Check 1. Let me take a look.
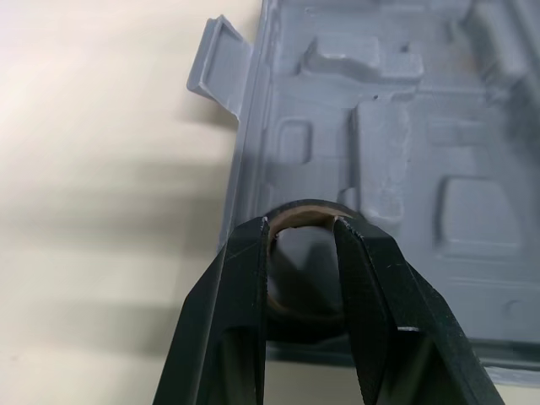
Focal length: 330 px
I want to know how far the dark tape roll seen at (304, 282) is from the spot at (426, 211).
5.0 centimetres.

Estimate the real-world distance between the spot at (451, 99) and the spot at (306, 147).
6.6 centimetres.

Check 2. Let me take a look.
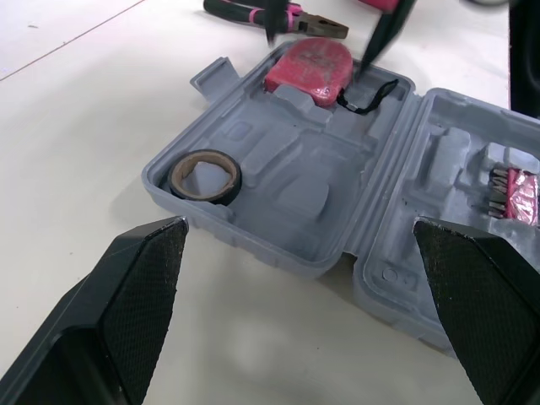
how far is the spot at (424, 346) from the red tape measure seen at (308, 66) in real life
21.5 centimetres.

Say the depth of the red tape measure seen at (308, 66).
26.9 centimetres.

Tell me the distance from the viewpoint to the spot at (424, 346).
15.9 centimetres.

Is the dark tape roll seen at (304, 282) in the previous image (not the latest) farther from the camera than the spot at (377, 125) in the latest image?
Nope.

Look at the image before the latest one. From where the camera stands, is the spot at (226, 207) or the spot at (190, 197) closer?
The spot at (226, 207).

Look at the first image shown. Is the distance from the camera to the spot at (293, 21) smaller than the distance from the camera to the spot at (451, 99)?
Nope.

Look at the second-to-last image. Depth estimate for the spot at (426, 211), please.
11.4 centimetres.

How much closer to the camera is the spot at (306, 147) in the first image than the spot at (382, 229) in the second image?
5.1 centimetres.

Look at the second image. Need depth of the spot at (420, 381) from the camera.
14.9 centimetres.

